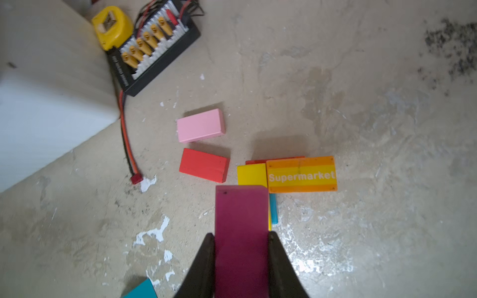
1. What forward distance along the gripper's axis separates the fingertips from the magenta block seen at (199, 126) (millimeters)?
approximately 141 millimeters
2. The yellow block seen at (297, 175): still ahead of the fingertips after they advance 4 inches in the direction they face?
no
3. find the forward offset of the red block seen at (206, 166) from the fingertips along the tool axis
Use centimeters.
approximately 11.4 centimeters
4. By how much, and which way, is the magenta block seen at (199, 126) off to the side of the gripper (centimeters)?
left: 4.6 centimeters
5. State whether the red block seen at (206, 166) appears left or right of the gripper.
left
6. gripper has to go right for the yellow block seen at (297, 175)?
yes
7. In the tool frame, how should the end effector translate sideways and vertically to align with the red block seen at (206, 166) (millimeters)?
left: 37 millimeters / down: 23 millimeters
